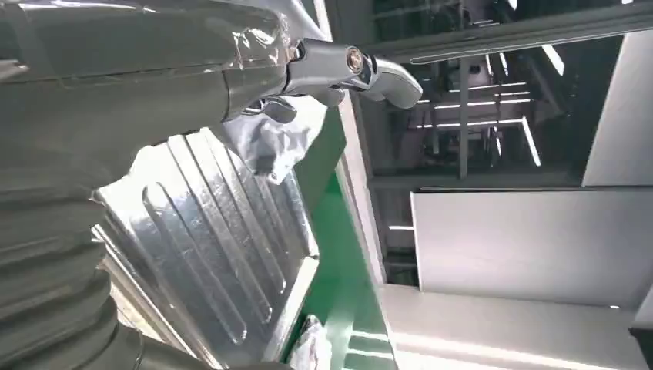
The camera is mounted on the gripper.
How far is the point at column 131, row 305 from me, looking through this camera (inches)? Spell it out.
eight inches
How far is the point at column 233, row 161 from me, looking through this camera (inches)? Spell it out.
thirteen inches
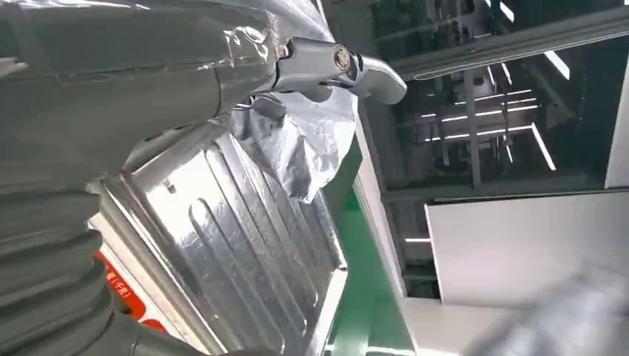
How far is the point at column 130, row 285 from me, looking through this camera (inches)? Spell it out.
eight inches
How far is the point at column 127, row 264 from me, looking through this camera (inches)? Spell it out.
seven inches
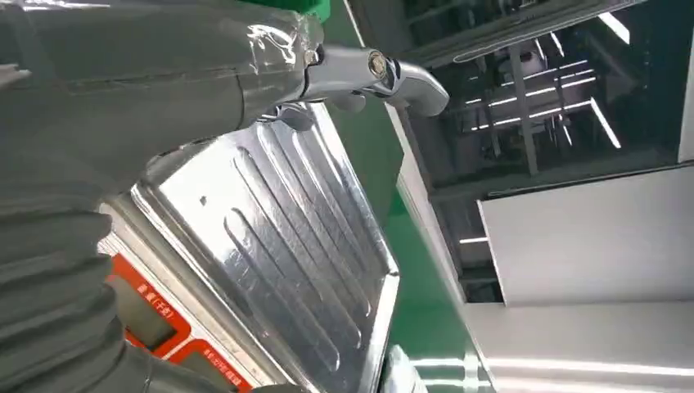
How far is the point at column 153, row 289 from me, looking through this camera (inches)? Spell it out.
eight inches
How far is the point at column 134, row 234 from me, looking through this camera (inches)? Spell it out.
seven inches
